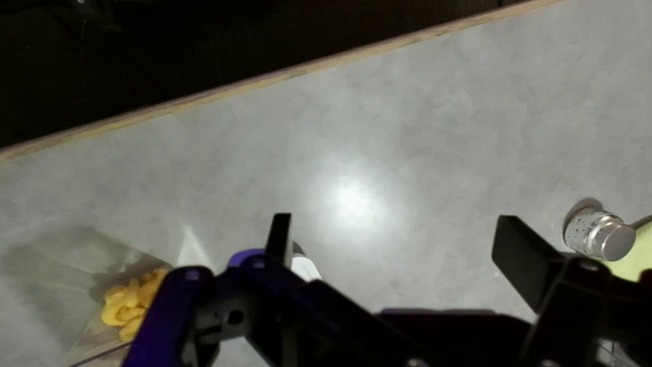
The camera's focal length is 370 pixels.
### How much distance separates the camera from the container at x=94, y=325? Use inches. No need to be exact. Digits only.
19

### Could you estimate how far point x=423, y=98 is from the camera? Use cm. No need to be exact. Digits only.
49

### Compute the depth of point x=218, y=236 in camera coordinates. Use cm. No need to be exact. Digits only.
48

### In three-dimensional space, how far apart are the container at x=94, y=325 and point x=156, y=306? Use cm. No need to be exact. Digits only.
48

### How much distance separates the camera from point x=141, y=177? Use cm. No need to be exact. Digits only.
44

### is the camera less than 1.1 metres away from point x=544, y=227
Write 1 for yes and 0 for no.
1

